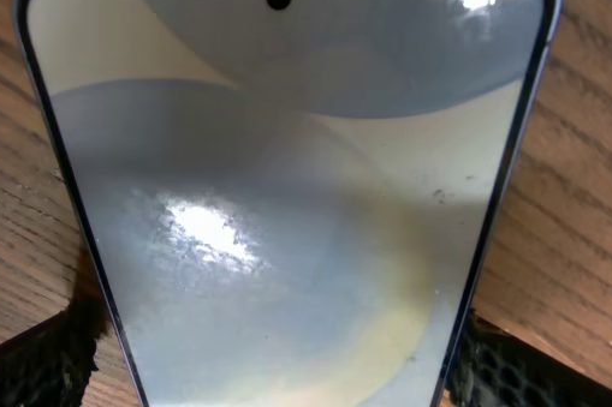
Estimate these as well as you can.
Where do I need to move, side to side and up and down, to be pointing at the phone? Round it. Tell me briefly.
The move is 0 inches to the right and 2 inches up.
